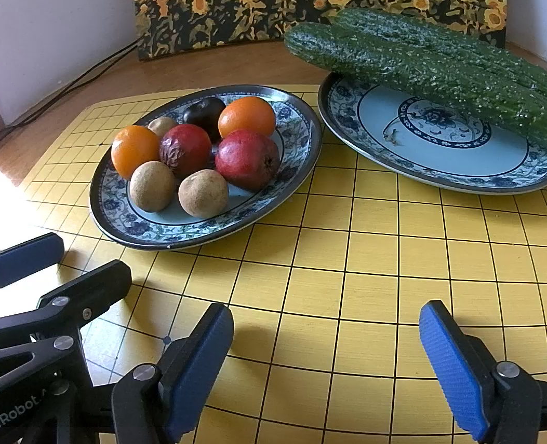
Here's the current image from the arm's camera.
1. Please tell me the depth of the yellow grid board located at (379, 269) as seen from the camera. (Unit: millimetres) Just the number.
129
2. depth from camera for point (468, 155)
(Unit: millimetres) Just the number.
159
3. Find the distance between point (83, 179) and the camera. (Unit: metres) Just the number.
0.212
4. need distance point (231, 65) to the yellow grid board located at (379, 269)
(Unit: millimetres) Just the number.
271
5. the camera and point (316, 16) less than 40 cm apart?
Yep
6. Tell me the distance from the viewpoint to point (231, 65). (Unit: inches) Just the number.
12.0
